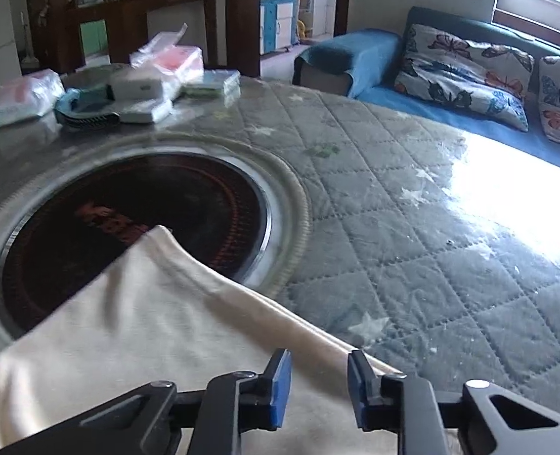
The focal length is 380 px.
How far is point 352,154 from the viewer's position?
357 millimetres

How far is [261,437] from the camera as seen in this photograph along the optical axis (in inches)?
5.88

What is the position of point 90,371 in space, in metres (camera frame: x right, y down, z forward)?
(-0.106, 0.075, 0.176)

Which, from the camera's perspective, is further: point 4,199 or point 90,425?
point 4,199

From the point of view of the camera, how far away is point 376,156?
355 mm

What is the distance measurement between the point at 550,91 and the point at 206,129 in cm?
163.6

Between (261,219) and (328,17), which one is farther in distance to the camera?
(328,17)

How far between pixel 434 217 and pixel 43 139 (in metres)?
0.483

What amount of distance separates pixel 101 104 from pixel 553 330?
1.862 ft

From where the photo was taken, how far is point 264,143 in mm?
374

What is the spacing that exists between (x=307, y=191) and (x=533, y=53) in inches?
67.65

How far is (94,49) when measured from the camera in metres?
3.264

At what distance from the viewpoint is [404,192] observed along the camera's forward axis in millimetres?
306

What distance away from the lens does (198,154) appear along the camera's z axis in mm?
364

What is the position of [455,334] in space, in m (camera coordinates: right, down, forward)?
(0.101, 0.061, 0.193)

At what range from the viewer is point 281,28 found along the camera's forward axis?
306.3 cm

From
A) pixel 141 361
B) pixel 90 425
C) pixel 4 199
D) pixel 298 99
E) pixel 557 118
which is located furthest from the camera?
pixel 557 118

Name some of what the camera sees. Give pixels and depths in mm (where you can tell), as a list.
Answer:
- dark round plate [141,230]
- grey quilted table [470,271]: 232 mm
- garment [141,321]: 203 mm
